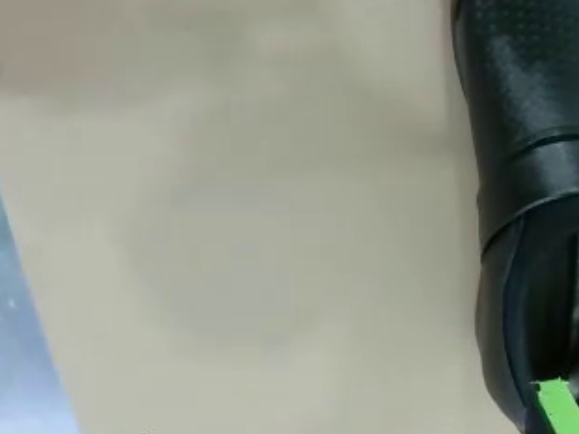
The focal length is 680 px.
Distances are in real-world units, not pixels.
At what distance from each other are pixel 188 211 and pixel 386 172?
101mm

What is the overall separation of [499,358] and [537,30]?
14.0 cm

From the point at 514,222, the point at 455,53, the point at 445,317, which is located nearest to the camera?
the point at 514,222

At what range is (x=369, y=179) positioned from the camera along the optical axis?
13.21 inches

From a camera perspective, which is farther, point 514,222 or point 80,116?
point 80,116

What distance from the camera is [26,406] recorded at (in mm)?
1473

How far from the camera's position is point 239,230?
34.5 centimetres

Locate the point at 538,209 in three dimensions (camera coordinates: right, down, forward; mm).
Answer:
(93, -4, 242)

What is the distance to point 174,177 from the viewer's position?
0.337 meters

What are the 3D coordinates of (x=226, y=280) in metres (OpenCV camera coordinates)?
(-0.033, 0.033, 0.355)

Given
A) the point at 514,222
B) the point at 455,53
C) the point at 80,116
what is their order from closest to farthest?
the point at 514,222 → the point at 455,53 → the point at 80,116

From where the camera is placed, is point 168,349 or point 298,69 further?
point 168,349

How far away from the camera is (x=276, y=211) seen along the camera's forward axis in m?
0.342

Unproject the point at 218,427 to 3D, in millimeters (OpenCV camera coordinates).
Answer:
(-41, 124, 386)

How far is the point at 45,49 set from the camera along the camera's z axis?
12.49 inches

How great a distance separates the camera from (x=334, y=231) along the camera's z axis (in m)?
0.345

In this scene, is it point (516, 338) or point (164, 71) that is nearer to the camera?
point (516, 338)

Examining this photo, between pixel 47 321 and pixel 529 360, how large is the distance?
259 millimetres

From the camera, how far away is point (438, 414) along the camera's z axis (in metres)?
0.379

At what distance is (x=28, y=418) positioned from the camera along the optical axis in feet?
4.876

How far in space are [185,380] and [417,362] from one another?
0.434ft

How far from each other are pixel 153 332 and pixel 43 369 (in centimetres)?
120.2

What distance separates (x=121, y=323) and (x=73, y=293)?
0.104 ft
